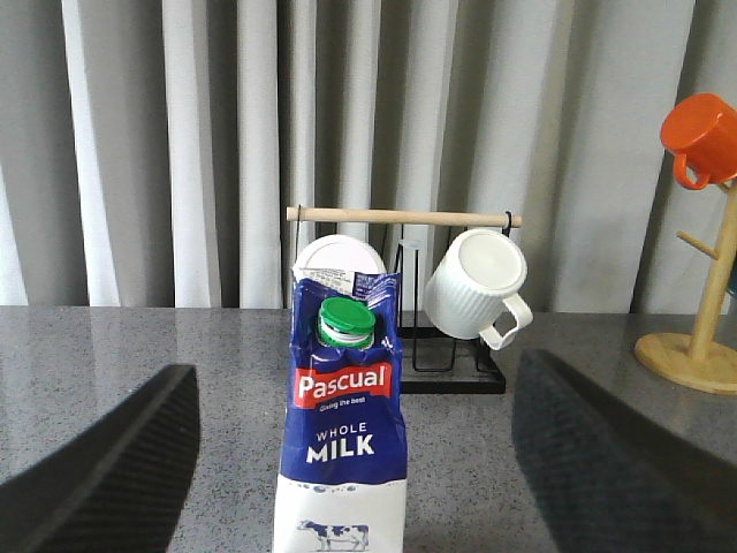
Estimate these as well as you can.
will need to grip the cup at <479, 275>, how wide is it
Reply in plain English.
=> Width-wise, the cup at <479, 275> comes in at 9.8cm.
